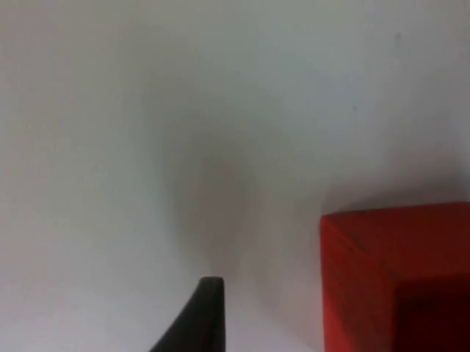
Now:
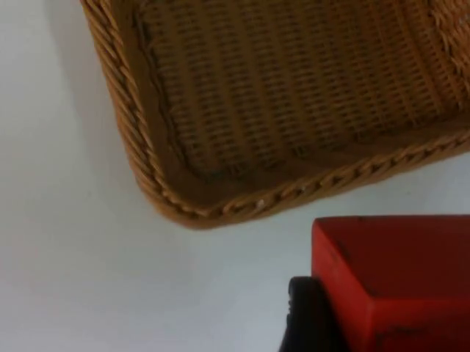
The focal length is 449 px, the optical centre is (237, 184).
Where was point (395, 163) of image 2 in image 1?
out of view
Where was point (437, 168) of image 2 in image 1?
out of view
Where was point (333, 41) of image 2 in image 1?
out of view
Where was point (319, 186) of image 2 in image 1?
out of view
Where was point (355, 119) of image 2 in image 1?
out of view
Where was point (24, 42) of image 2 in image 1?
out of view
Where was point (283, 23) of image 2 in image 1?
out of view
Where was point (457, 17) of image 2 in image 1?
out of view
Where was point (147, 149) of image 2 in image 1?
out of view
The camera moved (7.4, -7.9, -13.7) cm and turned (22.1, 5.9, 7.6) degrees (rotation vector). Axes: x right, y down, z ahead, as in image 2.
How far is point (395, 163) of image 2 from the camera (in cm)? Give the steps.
In image 1: out of view, so can't triangulate
Depth by eye ≈ 26.7 cm
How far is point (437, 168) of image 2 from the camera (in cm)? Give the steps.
In image 1: out of view, so can't triangulate
Depth by eye ≈ 34.4 cm
